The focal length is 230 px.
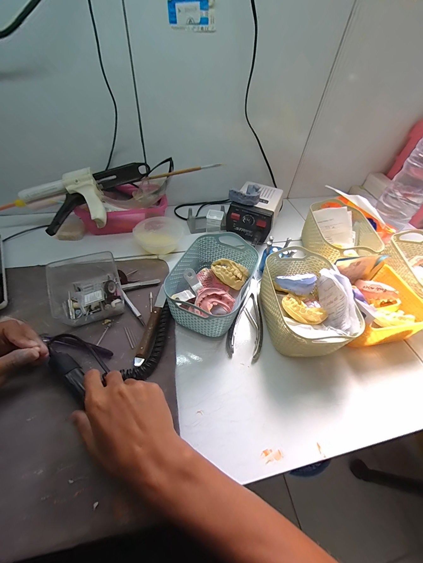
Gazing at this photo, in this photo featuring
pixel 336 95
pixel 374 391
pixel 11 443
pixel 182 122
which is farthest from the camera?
pixel 336 95

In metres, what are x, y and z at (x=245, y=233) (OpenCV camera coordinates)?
(0.078, -0.112, 0.532)

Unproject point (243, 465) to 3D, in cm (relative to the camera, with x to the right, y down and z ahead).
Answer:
(3.8, 22.1, 27.4)

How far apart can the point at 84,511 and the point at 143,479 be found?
0.296ft

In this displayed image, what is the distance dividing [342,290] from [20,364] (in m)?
0.44

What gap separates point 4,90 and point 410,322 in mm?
767

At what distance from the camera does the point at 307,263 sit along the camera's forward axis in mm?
418

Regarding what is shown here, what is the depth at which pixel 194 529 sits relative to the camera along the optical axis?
0.20m

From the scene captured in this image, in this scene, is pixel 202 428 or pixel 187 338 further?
pixel 187 338

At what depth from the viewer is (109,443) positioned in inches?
8.73

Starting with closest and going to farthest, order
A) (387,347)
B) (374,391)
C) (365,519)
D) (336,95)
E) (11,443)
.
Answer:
(11,443) → (374,391) → (387,347) → (336,95) → (365,519)

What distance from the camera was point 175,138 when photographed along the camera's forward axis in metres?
0.50

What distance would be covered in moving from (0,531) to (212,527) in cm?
20.5

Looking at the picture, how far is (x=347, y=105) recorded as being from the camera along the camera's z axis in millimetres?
620

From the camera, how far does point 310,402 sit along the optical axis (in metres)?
0.33

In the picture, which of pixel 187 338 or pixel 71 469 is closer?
pixel 71 469

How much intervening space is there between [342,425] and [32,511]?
368 millimetres

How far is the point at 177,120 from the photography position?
47.7 centimetres

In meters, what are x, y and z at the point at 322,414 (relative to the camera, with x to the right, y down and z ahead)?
(0.153, 0.184, 0.315)

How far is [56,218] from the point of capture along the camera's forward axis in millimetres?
422

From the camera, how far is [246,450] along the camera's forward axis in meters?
0.28

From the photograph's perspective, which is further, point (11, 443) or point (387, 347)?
point (387, 347)

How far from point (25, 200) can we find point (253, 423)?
1.874 feet
